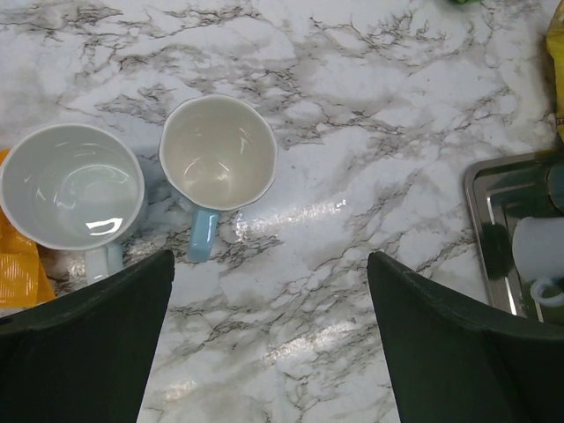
(1) If we want the gripper closer to the orange crinkly packet @ (18, 264), do we nudge it right or left?
A: right
B: left
Solution: B
(2) which way does the light blue handle @ (203, 235) need to move to get to the orange crinkly packet @ (18, 264)? left or right?
A: left
B: right
Solution: A
(3) Will moving the gripper forward by 8.4 cm undershoot the orange crinkly packet @ (18, 264) at the fingertips?
A: Yes
B: No
Solution: B
